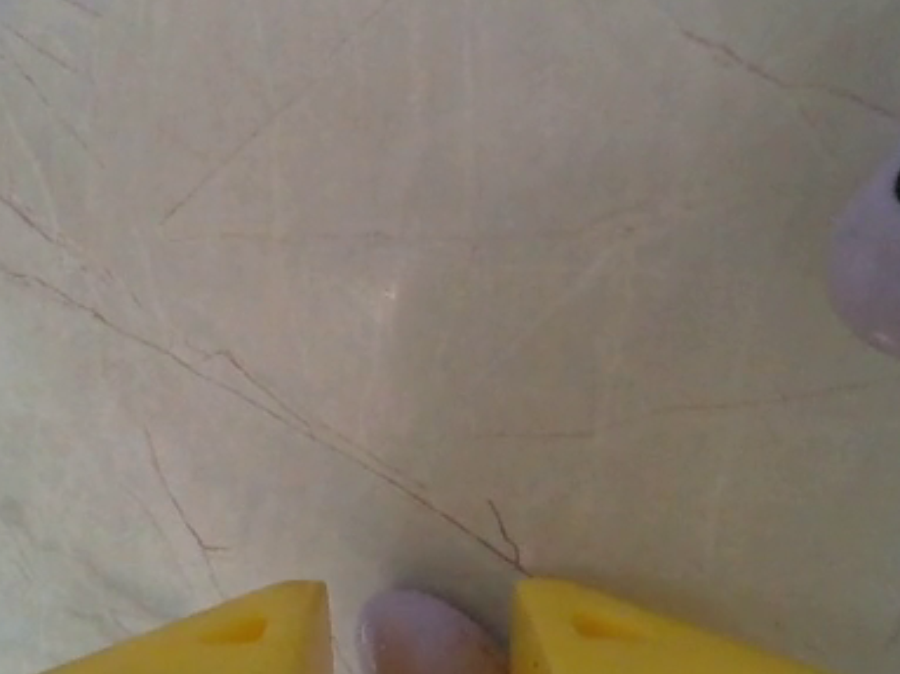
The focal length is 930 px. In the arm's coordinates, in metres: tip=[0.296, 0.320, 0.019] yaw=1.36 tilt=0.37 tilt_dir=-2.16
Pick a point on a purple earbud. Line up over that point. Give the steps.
Purple earbud: pixel (426, 656)
Going straight down, the gripper lands at: (422, 621)
Error right in the image ~ 0.001 m
Error up in the image ~ -0.003 m
Image right, in the arm's axes = (cos(yaw), sin(yaw)) = (cos(1.36), sin(1.36)) = (0.209, 0.978)
Image up, in the arm's axes = (-sin(yaw), cos(yaw)) = (-0.978, 0.209)
Move = error right * image right + error up * image up = 0.001 * (0.209, 0.978) + (-0.003) * (-0.978, 0.209) = (0.003, 0.000) m
New position = tip + move = (0.296, 0.320) + (0.003, 0.000) = (0.299, 0.320) m
Distance to move = sqrt(0.003**2 + 0.000**2) = 0.003 m
Already lined up (within 0.02 m)? 0.003 < 0.02, so yes
